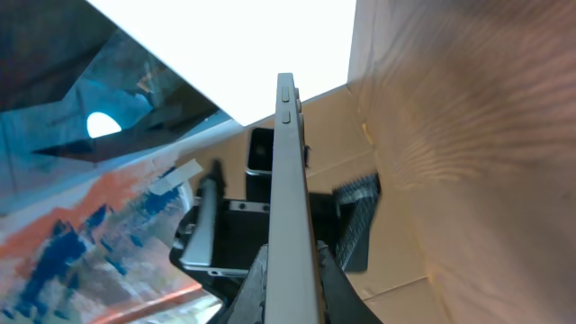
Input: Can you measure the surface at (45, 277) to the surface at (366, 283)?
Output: 39.1 in
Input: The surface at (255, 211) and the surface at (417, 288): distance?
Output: 29.7 in
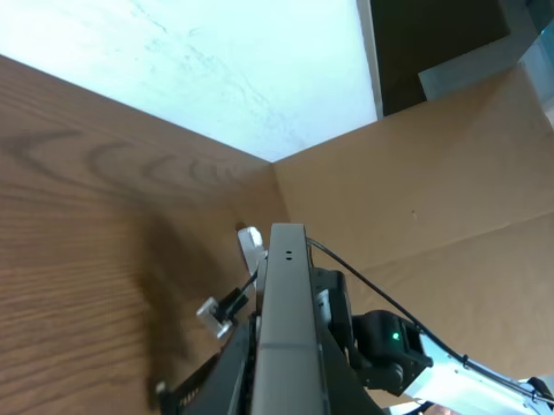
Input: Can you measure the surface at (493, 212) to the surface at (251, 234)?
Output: 27.3 in
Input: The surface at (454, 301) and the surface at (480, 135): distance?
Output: 18.7 in
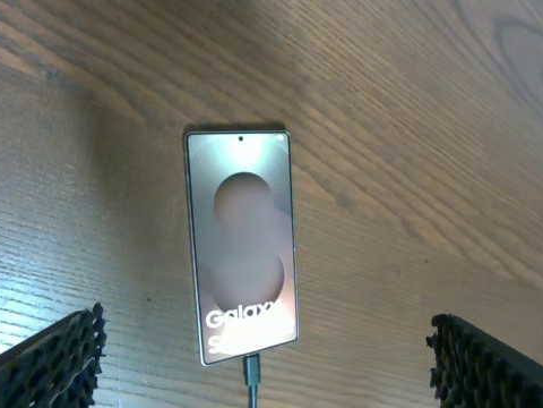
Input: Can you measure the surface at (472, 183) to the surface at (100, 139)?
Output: 14.1 in
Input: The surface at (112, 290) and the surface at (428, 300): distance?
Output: 11.6 in
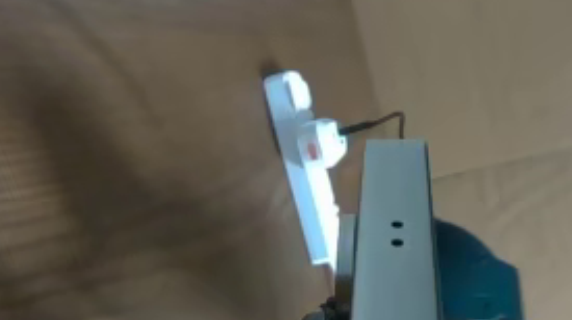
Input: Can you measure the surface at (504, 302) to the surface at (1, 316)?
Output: 9.8 in
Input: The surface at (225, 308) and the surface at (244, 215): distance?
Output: 3.7 in
